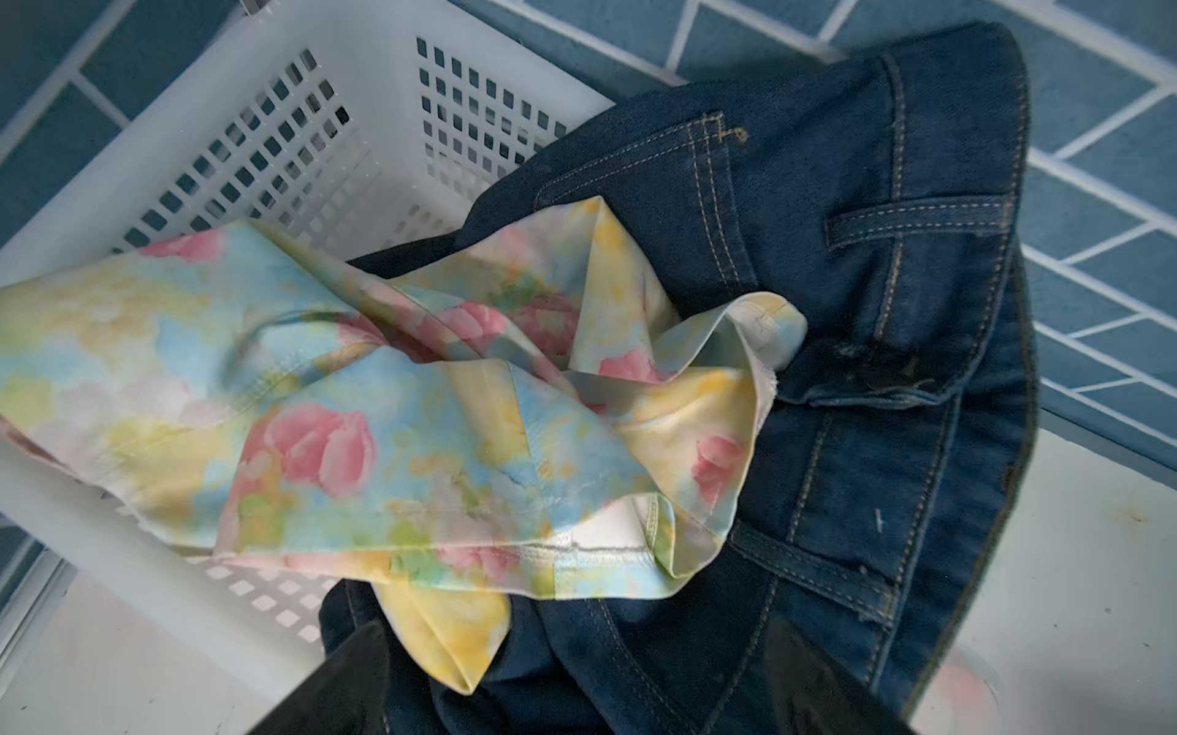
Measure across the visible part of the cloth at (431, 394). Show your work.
Real size ≈ 26.1 cm
Edge pixels: (144, 248), (721, 542)
Size in the image = √((721 − 144)² + (542 − 248)²) = 648 px
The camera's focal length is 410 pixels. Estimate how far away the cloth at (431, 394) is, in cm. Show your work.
Distance from the camera = focal length × real size ÷ size in the image = 410 × 26.1 ÷ 648 = 16.5 cm
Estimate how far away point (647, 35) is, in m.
0.208
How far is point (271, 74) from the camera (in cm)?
22.2
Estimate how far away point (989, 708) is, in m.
0.283
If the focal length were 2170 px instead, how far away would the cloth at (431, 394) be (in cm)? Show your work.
Distance from the camera = focal length × real size ÷ size in the image = 2170 × 26.1 ÷ 648 = 87.4 cm
